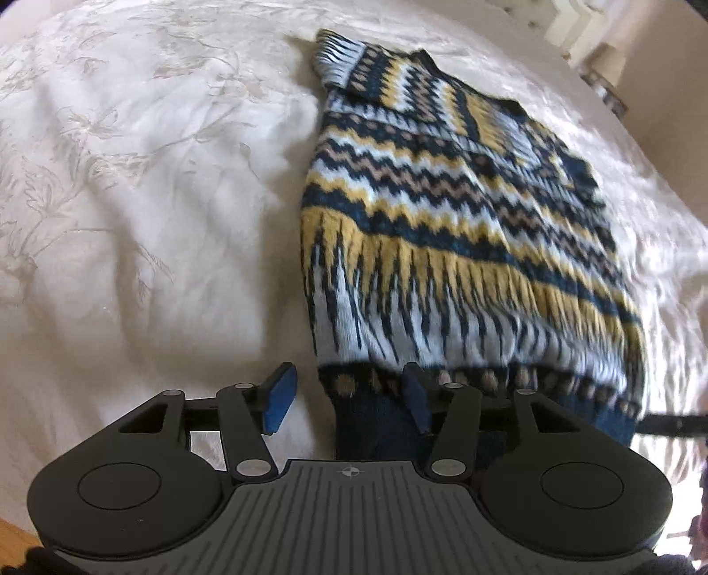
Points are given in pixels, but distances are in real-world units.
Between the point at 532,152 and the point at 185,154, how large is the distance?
0.39 meters

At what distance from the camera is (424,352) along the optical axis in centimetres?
17.3

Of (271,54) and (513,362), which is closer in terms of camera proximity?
(513,362)

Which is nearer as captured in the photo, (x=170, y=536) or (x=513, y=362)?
(x=170, y=536)

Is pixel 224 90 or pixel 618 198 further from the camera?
pixel 618 198

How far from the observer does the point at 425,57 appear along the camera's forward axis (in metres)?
0.37

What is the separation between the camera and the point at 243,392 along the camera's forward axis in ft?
0.31

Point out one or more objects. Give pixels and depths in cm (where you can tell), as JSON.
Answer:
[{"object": "white bedspread", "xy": [132, 186], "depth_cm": 16.6}, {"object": "small knitted sweater", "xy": [447, 207], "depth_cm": 23.2}, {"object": "bedside table", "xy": [613, 101]}]

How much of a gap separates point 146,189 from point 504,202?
0.914 feet

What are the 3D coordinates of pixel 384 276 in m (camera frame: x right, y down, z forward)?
(0.020, -0.012, 0.190)

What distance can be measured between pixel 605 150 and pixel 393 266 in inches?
30.12

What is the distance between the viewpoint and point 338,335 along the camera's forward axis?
15.3cm

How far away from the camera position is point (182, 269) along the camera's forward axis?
6.21 inches

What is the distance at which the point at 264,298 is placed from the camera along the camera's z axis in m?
0.17

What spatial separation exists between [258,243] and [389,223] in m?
0.09

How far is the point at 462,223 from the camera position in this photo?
0.23 m

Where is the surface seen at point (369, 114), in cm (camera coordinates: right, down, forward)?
(1.8, -16.4, 26.3)

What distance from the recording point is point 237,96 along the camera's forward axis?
0.772ft
